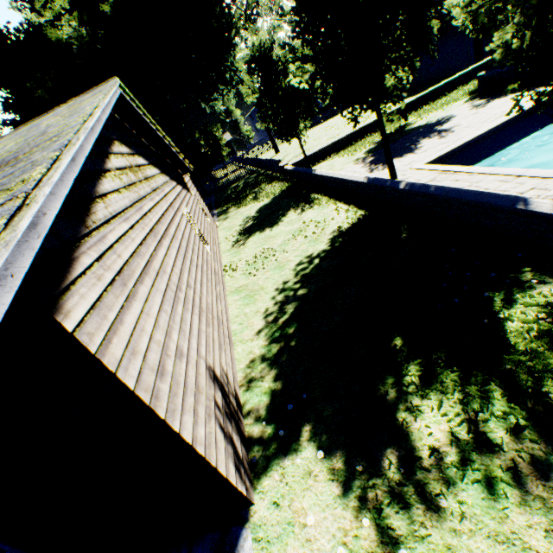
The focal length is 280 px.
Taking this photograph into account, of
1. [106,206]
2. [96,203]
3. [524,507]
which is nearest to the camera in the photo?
[524,507]

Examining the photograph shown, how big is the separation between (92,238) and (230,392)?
3066 millimetres

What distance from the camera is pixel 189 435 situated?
9.35 feet

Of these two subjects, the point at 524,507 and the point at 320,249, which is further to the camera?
the point at 320,249

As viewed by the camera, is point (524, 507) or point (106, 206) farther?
point (106, 206)

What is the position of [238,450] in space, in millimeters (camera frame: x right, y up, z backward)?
(-520, -2355, -3740)

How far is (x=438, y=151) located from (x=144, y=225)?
1132 centimetres

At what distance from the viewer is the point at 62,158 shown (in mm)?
1960

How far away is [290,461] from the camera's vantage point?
12.0 ft

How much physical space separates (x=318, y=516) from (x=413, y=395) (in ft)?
6.04

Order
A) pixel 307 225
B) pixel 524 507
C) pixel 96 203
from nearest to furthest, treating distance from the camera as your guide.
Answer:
pixel 524 507 < pixel 96 203 < pixel 307 225

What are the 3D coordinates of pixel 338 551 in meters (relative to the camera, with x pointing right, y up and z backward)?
(0.61, -2.71, -2.72)

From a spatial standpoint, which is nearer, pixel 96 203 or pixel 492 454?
pixel 492 454

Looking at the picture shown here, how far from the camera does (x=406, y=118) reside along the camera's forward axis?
58.5 ft

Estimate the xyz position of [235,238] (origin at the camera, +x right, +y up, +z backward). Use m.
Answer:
(-1.96, 1.84, -13.22)

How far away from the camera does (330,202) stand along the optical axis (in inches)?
444

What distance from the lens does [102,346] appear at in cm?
231

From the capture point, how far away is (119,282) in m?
3.07

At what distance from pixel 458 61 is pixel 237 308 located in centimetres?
3250

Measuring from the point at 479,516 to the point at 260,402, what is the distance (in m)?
3.02

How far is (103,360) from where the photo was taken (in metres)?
2.23

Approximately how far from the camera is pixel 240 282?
8.91 m

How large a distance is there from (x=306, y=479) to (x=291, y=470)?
0.78 ft
